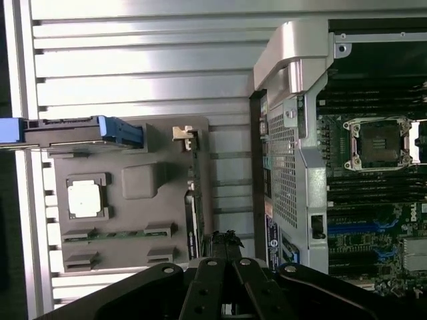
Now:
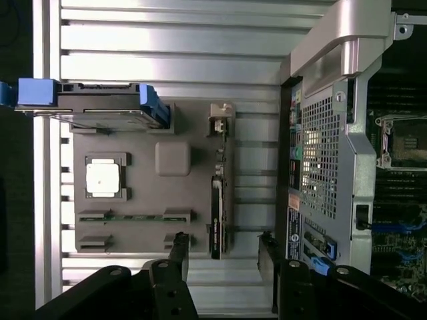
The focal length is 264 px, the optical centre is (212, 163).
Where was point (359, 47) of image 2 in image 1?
[302, 68]
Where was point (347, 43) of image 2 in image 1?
[292, 63]
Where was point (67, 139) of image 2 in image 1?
[49, 163]
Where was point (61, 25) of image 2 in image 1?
[34, 54]
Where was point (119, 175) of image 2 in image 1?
[100, 194]
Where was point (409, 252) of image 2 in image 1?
[385, 249]
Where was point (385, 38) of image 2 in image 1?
[326, 57]
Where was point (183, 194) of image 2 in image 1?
[163, 208]
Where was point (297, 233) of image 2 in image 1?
[276, 239]
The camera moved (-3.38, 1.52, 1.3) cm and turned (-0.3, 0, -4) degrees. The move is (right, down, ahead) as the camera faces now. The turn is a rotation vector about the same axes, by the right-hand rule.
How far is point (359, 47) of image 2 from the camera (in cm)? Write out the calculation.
Match in image 1: (302, 68)
Lens distortion: small
With the camera's turn undone = (302, 68) rotated by (0.3, 0, 4) degrees = (309, 73)
Parallax in x = 309 − 359 = -50 px
Pixels from centre = 309 − 212 = 97 px
Depth = (focal length × move right − pixels from centre × move ahead) ÷ parallax = (264 × (-3.38) − 97 × 1.3) ÷ (-50) = (-892.32 − 126.1) ÷ (-50) = -1018.42 ÷ (-50) = 20.4 cm
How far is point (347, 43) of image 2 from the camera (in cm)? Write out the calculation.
Match in image 1: (292, 63)
Lens distortion: small
With the camera's turn undone = (292, 63) rotated by (0.3, 0, 4) degrees = (299, 67)
Parallax in x = 299 − 347 = -48 px
Pixels from centre = 299 − 212 = 87 px
Depth = (focal length × move right − pixels from centre × move ahead) ÷ parallax = (264 × (-3.38) − 87 × 1.3) ÷ (-48) = (-892.32 − 113.1) ÷ (-48) = -1005.42 ÷ (-48) = 20.9 cm
